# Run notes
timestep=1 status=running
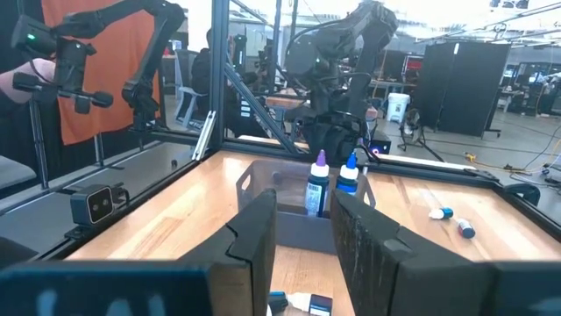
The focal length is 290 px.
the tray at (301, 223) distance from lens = 0.4m.
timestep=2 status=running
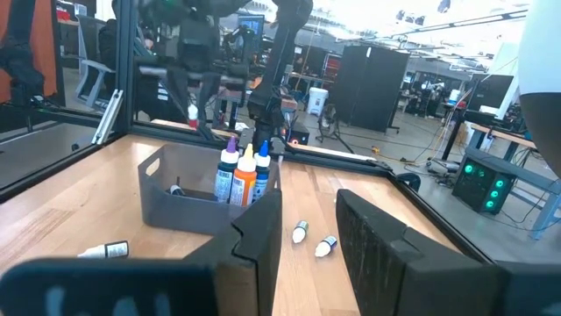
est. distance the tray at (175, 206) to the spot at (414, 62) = 5.3m.
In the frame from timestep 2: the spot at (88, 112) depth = 0.7m.
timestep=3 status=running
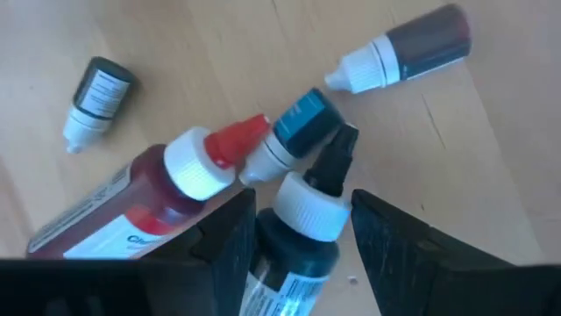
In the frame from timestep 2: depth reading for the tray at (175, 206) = 0.4m.
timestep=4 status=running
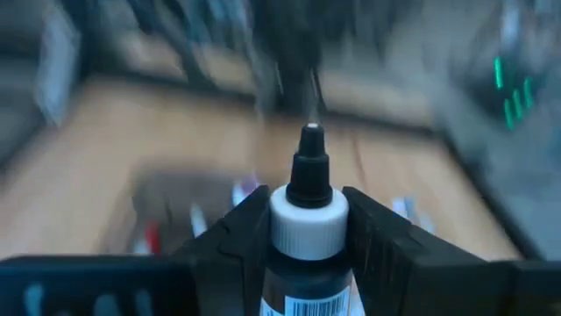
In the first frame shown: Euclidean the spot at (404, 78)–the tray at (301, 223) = 4.4m.
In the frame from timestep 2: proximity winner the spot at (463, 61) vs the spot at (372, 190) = The spot at (372, 190).
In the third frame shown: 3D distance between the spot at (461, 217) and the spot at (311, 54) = 0.1m.
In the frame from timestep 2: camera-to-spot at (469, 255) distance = 0.5m.
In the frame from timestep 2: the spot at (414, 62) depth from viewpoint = 4.7m.
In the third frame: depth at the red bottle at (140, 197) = 0.1m.
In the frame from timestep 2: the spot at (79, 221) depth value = 0.4m.
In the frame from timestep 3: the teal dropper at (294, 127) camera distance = 0.1m.
